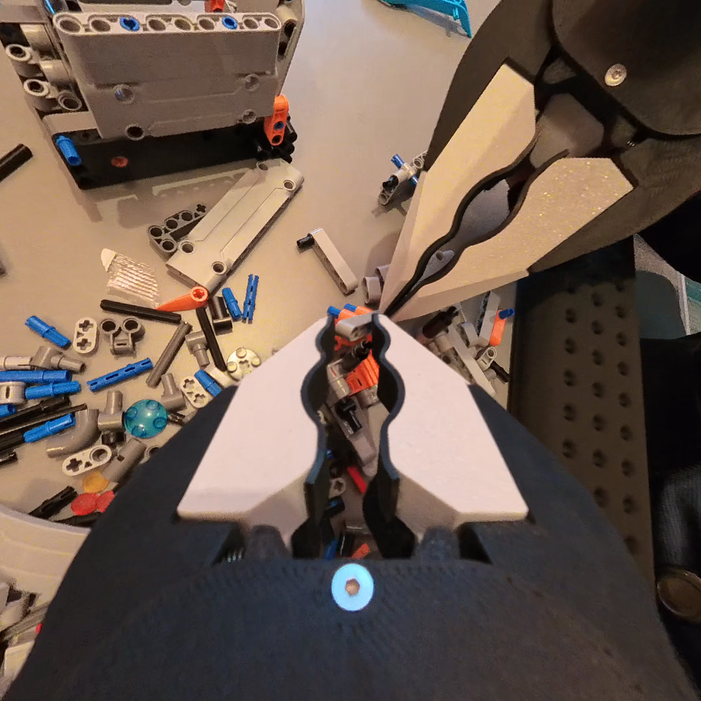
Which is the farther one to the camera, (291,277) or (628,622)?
(291,277)

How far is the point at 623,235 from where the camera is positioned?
4.63 inches

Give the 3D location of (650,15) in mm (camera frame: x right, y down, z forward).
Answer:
(88, -99, 99)

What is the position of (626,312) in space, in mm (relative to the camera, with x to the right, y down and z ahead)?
(197, -27, 238)

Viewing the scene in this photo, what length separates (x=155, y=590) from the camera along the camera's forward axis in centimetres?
5.2

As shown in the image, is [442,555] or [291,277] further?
[291,277]

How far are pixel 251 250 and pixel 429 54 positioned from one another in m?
0.229

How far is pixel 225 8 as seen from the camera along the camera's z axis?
164 mm

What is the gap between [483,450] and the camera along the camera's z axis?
7.4 centimetres

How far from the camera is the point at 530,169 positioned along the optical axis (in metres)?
0.144

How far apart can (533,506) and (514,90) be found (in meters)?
0.134

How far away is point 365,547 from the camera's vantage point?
0.155 metres

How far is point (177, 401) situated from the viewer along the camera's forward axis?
143mm

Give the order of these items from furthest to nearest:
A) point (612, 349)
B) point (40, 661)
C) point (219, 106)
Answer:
point (612, 349) > point (219, 106) > point (40, 661)

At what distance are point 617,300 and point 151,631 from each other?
300 mm

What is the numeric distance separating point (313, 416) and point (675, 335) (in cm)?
54.5

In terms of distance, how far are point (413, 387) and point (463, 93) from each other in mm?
110

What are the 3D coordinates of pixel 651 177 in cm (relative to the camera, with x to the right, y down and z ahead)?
(10.0, -5.7, 11.1)

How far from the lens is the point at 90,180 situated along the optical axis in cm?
15.5

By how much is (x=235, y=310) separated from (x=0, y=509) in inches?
4.16

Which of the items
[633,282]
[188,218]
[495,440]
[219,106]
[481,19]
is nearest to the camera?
[495,440]

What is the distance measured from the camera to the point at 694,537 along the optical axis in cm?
20.8

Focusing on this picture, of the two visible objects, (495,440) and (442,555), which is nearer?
(442,555)
